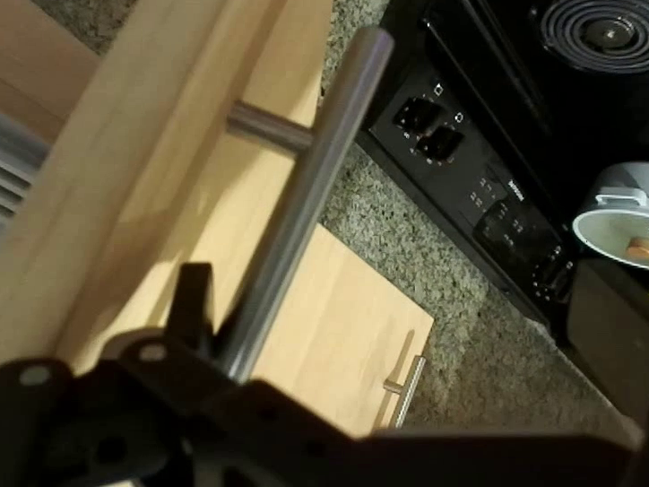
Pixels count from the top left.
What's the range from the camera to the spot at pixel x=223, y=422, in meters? about 0.089 m
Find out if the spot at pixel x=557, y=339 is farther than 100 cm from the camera yes
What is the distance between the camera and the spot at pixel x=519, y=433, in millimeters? about 102 mm
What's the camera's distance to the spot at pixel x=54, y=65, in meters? about 0.383 m
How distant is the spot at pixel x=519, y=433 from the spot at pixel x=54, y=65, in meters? about 0.366 m
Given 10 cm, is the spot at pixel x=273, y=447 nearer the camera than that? yes
